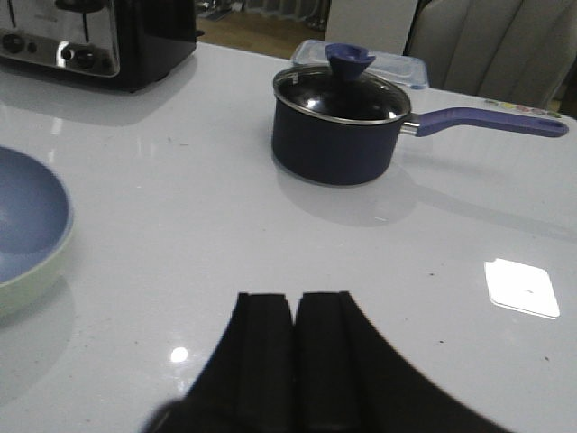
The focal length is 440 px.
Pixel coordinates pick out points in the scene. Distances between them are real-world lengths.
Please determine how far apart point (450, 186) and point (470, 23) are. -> 109.7 cm
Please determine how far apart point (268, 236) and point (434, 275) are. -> 16.7 cm
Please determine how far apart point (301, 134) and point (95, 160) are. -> 24.1 cm
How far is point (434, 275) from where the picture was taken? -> 43.5 cm
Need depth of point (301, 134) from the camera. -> 50.8 cm
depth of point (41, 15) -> 62.1 cm
